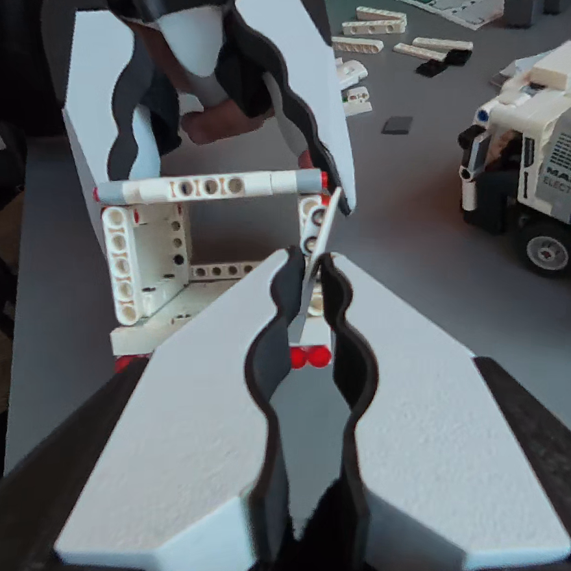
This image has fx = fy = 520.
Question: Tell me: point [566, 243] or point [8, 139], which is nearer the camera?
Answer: point [566, 243]

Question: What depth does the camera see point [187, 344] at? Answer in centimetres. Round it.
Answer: 10

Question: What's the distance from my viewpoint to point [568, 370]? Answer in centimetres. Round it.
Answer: 20

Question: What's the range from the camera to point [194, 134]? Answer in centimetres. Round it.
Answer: 30

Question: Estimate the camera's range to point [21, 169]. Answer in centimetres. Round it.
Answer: 92

